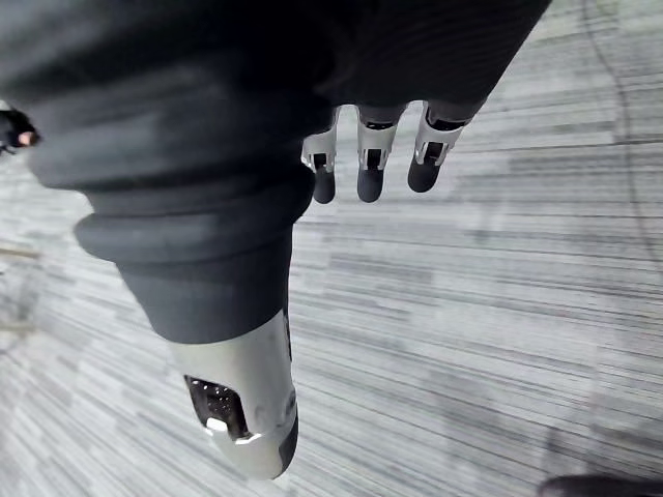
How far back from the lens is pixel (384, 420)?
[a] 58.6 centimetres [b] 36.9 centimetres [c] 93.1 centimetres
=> a
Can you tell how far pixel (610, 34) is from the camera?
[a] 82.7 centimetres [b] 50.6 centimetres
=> b
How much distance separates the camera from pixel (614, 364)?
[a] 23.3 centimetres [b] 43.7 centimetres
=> b
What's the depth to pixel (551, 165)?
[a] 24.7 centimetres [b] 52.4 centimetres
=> b
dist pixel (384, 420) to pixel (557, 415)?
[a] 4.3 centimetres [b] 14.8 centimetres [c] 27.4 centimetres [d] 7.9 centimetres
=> c
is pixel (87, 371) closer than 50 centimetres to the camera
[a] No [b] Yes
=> a
